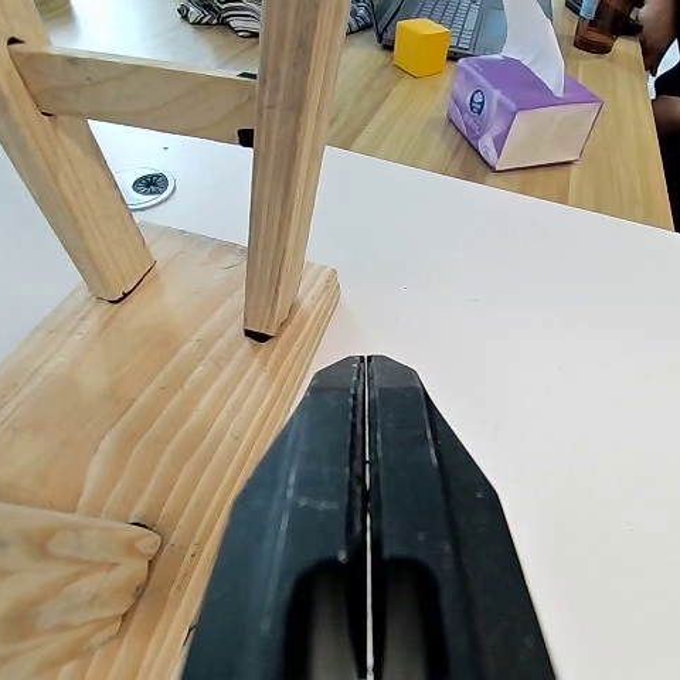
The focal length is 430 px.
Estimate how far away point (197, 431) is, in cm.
18.9
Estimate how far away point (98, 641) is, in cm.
14.3
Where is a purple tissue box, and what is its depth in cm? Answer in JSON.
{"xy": [520, 114], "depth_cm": 38.2}
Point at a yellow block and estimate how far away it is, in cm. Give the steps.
Location: (421, 47)
Edge pixels: (394, 45), (447, 50)
Span in pixels = √((447 - 394)² + (50 - 45)²) = 53 px
Real span ≈ 6.8 cm
Distance = focal length × real span / span in pixels = 430 × 6.8 / 53 = 55.2 cm
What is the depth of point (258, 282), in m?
0.191
